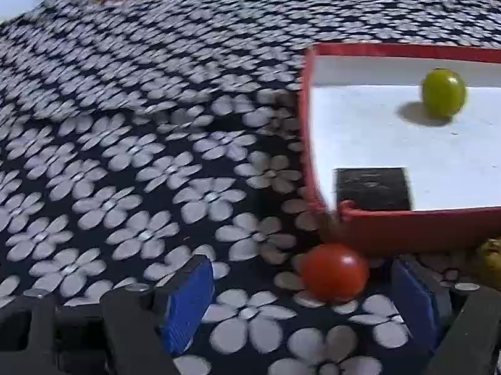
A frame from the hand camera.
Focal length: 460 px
Which side of the small red tomato at (332,270) do I nudge, right or left, so it ends up closer to the middle of the image?
right
Measuring x from the photo's centre, increasing to the left, is the small red tomato at (332,270)'s horizontal error positive or negative?
negative
If the camera turned toward the red-rimmed tray at (473,170) and badly overshot, from which edge of the view would the red-rimmed tray at (473,170) leave, left or right?
left
